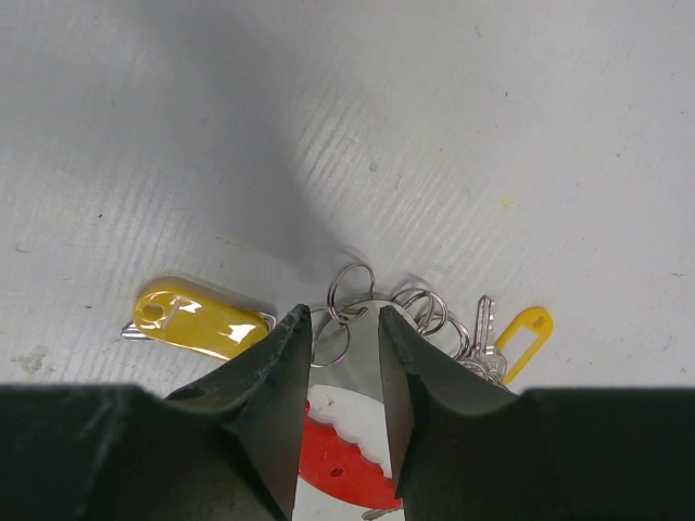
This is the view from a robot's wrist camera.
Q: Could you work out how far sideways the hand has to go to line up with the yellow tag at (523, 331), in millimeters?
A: 88 mm to the right.
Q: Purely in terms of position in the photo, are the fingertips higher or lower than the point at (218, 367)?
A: The fingertips are higher in the photo.
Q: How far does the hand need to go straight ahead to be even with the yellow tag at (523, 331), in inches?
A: The yellow tag at (523, 331): 1.0 in.
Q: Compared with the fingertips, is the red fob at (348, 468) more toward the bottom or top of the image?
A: The red fob at (348, 468) is nearer the bottom of the image than the fingertips.
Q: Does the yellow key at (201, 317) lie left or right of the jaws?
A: Left, that's it.
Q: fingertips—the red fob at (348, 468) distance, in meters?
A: The gap is 0.106 m.
